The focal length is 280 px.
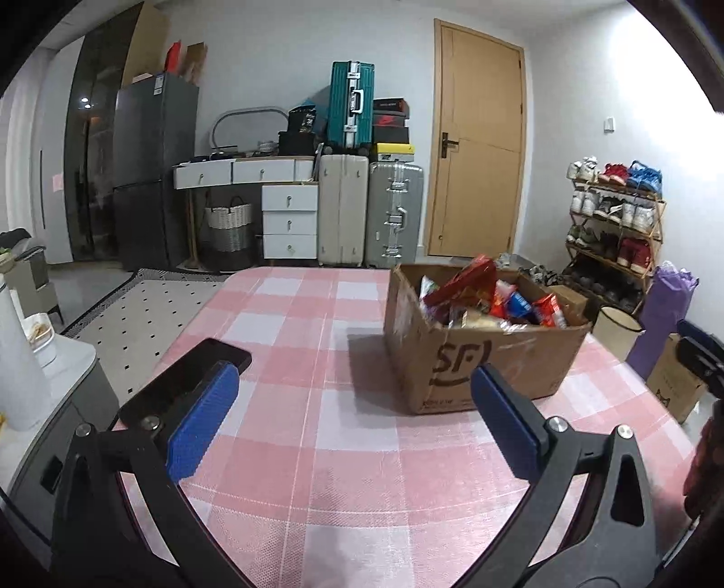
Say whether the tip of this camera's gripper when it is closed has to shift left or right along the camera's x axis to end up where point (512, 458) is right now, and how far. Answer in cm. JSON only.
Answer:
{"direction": "right", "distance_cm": 5.0}

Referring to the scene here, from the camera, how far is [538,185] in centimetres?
259.2

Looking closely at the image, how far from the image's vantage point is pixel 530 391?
29.8cm

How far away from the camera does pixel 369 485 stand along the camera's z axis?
0.682ft

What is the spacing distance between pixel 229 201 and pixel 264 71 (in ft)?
4.57

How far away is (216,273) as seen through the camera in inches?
80.17

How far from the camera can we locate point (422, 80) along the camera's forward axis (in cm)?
222.0

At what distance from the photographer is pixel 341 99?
68.17 inches

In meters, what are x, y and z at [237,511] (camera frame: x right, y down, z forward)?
(-0.101, 0.194, 0.163)

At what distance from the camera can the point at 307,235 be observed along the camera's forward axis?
2025 millimetres

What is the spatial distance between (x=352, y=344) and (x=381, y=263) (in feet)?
5.69

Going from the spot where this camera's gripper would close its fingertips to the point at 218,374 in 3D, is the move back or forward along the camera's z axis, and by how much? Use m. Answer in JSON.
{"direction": "back", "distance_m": 0.040}

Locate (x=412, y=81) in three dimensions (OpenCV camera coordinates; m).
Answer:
(0.587, -2.058, 2.217)

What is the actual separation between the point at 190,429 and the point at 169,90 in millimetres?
2669

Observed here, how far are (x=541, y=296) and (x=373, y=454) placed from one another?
0.34m

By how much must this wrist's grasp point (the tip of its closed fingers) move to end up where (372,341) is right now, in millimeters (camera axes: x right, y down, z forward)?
(29, 55, 306)

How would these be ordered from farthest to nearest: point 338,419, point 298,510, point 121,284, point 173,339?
point 121,284, point 173,339, point 338,419, point 298,510

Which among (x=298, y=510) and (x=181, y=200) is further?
(x=181, y=200)

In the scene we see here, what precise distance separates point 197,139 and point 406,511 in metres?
3.04

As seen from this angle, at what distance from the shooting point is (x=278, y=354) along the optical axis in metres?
0.39

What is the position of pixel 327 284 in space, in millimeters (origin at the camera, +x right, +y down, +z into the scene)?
(-61, -1, 640)

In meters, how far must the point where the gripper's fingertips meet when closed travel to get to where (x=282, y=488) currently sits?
0.17

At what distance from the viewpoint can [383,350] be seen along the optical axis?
41.6cm

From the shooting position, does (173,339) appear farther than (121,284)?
No

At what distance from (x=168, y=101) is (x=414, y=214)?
7.510 ft

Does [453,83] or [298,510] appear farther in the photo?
[453,83]

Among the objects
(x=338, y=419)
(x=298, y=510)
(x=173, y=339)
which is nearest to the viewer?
(x=298, y=510)
